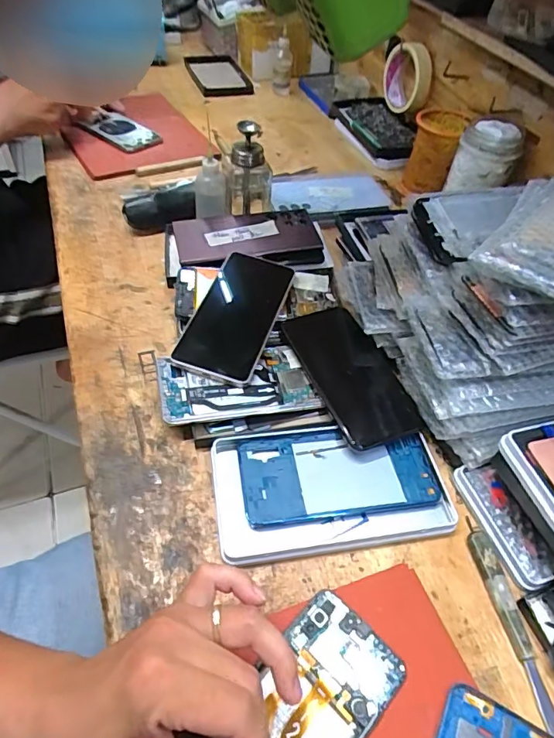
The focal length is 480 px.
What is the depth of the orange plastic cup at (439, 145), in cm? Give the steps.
Opposite edges: (440, 108), (421, 193)
Real span ≈ 12.6 cm
Span in the image = √((440 − 421)² + (193 − 108)²) = 87 px
Depth = focal length × real span / span in the image = 480 × 12.6 / 87 = 69.5 cm
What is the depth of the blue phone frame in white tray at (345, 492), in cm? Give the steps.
Opposite edges: (214, 505), (443, 480)
Real span ≈ 18.4 cm
Span in the image = √((443 − 214)² + (505 − 480)²) = 230 px
Depth = focal length × real span / span in the image = 480 × 18.4 / 230 = 38.4 cm
